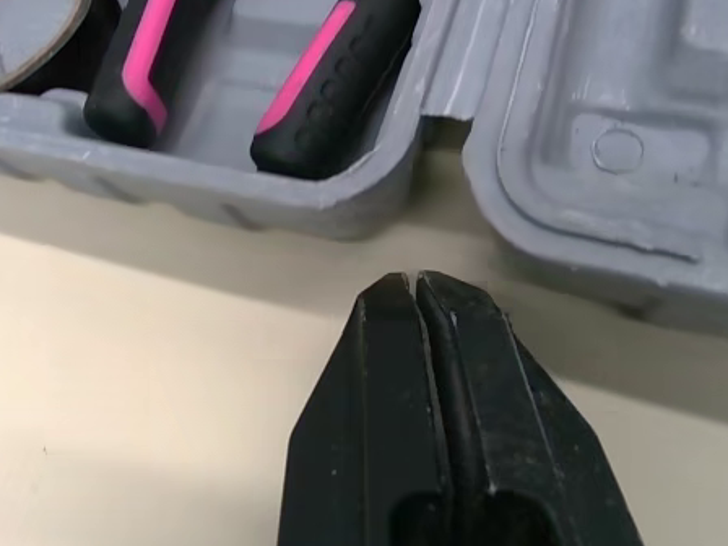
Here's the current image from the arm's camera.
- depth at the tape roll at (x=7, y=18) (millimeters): 130
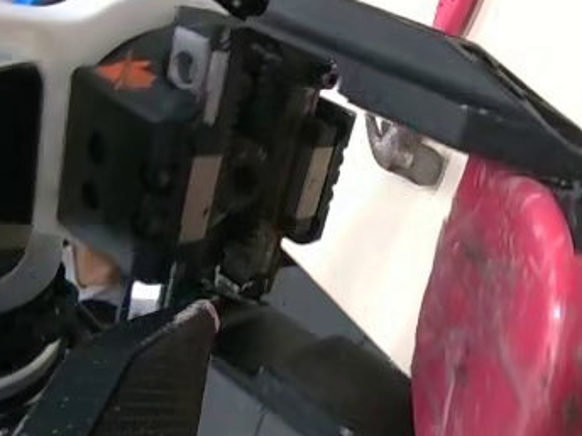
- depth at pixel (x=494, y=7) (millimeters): 335
